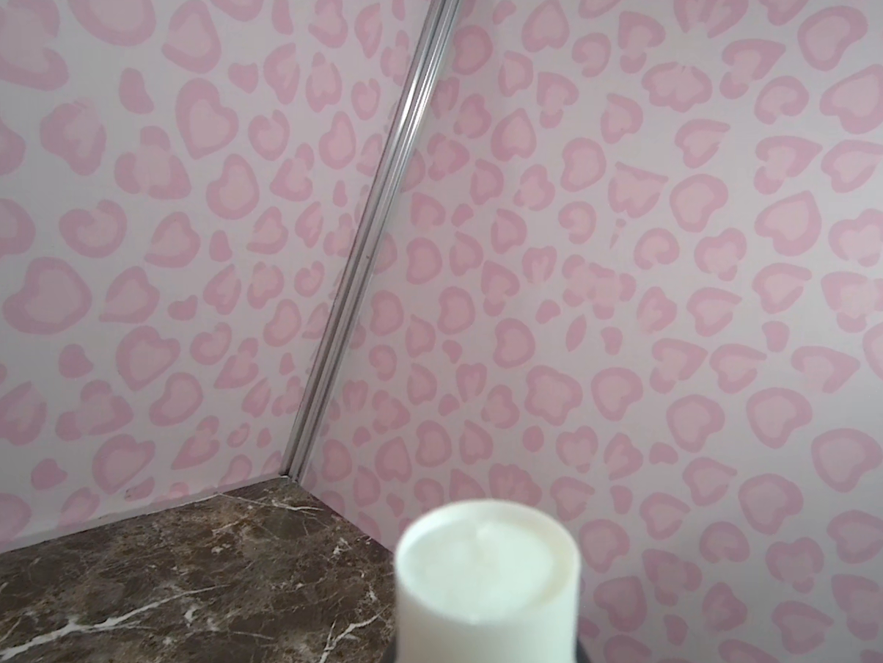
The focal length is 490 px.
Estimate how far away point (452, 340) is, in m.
0.798
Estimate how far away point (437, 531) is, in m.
0.066
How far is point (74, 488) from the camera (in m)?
0.572
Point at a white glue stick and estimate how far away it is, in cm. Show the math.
Pixel: (488, 557)
Opposite edges: (397, 656), (575, 656)
Span in pixels = 575 - 397 = 178 px
Actual span: about 2.2 cm
Depth = focal length * actual span / span in pixels = 490 * 2.2 / 178 = 6.1 cm
